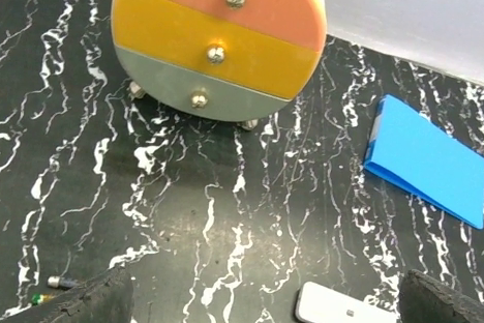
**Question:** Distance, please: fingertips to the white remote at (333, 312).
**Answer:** 410 mm

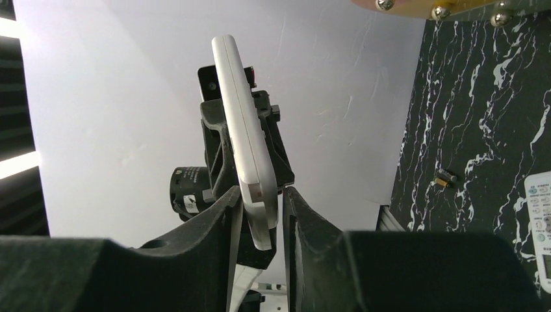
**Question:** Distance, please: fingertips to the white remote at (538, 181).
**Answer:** 359 mm

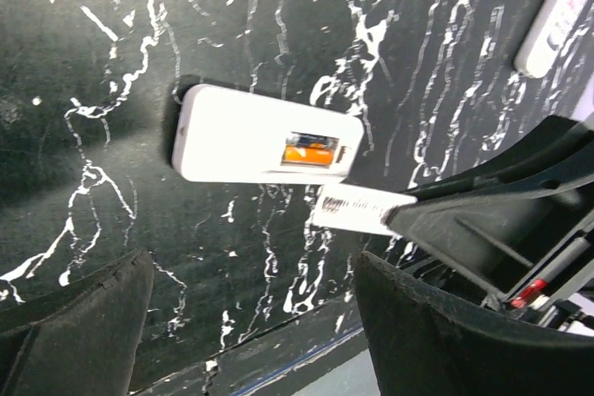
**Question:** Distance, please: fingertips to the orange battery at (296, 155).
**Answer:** 97 mm

